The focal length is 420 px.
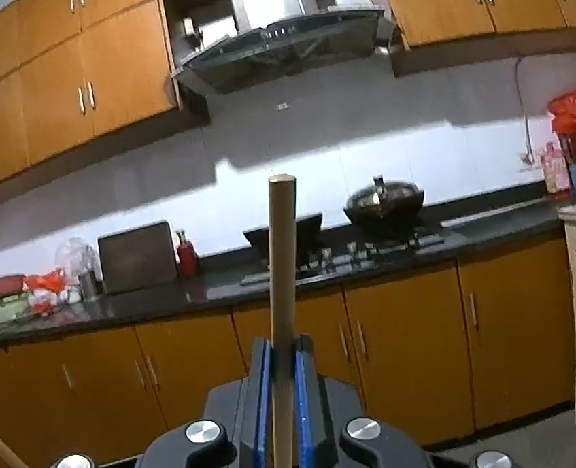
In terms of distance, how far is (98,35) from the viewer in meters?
1.60

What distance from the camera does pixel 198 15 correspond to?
6.221ft

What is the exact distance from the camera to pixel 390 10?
4.824 feet

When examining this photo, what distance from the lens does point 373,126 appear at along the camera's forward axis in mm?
1842

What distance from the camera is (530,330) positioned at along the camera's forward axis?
4.107 ft

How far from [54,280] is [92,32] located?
51.44 inches

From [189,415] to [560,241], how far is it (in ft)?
4.84

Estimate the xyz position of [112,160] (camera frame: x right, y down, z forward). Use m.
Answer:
(-0.917, -0.387, 2.048)

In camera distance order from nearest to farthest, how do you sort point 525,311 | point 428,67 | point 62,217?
point 525,311 < point 428,67 < point 62,217

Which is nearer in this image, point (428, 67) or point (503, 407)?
point (503, 407)

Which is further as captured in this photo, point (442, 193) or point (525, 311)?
point (442, 193)

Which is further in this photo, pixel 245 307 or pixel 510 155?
pixel 510 155

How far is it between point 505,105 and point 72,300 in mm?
2401

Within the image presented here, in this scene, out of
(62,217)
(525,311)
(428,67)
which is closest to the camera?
(525,311)

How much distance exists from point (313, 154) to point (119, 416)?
142.3 cm

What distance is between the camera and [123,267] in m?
2.01

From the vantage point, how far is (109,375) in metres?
1.49

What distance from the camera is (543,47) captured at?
1.57 meters

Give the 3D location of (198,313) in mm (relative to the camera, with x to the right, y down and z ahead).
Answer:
(-310, 275, 1413)

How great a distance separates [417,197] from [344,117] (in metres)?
0.57

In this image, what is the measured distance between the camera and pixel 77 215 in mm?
2102

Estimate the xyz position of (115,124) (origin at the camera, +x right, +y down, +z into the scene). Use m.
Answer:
(-0.726, -0.463, 1.628)

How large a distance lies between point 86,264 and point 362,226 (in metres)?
1.42
